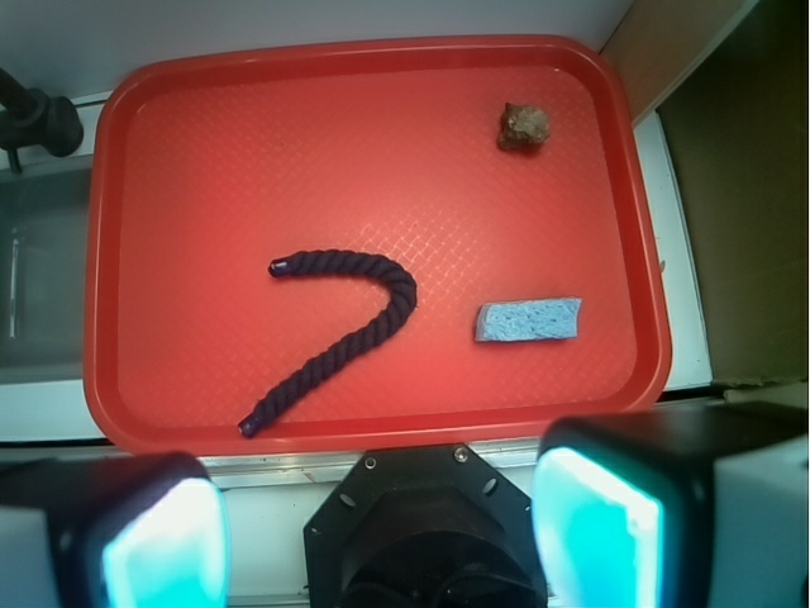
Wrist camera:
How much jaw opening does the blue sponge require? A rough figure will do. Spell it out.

One inch.

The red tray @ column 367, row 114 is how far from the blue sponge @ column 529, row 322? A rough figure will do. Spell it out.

Eight inches.

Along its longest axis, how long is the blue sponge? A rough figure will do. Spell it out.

Three inches.

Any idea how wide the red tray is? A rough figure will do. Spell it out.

Sixteen inches.

